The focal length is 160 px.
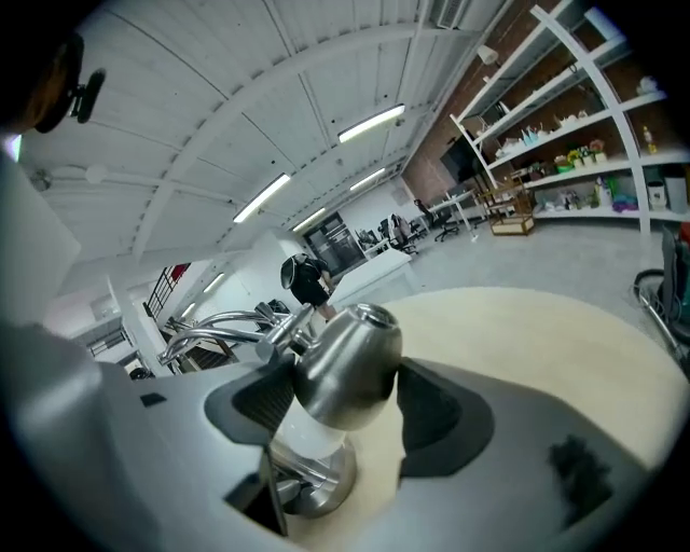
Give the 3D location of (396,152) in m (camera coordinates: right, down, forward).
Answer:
(1.535, -4.036, 4.406)

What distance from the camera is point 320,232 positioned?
478.1 cm

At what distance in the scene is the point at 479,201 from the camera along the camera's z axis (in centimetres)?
284.3

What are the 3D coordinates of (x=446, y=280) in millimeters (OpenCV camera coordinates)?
(1306, 48, 1978)

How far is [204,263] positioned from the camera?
3476 millimetres

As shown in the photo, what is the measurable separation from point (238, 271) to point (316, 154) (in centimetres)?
373.7

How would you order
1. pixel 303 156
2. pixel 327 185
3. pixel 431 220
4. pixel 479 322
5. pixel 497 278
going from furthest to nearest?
1. pixel 327 185
2. pixel 431 220
3. pixel 303 156
4. pixel 497 278
5. pixel 479 322

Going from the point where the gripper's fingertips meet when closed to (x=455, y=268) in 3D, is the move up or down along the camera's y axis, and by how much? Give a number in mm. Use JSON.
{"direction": "up", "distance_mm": 172}

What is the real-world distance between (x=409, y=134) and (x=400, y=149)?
83.4 centimetres

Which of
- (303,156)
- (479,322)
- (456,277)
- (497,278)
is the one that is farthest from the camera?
(303,156)

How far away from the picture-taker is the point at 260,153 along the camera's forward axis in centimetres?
189.8

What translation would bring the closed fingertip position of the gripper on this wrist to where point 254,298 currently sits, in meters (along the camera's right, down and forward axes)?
(-2.683, 0.548, 4.177)

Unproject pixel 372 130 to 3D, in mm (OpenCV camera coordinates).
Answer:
(507, -3120, 2766)

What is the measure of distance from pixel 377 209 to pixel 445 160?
2.471m

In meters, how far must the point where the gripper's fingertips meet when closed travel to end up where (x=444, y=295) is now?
0.405

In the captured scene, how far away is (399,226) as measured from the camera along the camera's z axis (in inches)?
148.85

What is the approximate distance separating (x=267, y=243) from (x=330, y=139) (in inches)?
121.06

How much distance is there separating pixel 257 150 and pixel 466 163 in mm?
3677

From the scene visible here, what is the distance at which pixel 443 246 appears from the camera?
10.748ft

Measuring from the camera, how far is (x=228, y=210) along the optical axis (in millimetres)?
2628

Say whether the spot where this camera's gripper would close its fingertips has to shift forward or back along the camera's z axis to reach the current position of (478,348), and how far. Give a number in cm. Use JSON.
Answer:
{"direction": "forward", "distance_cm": 10.6}

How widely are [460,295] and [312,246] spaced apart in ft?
15.640

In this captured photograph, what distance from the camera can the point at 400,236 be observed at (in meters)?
3.789

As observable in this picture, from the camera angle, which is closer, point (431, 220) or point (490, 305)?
point (490, 305)

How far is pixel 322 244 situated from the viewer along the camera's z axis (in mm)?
4787

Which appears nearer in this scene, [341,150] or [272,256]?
[341,150]

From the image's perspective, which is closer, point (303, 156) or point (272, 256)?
point (303, 156)
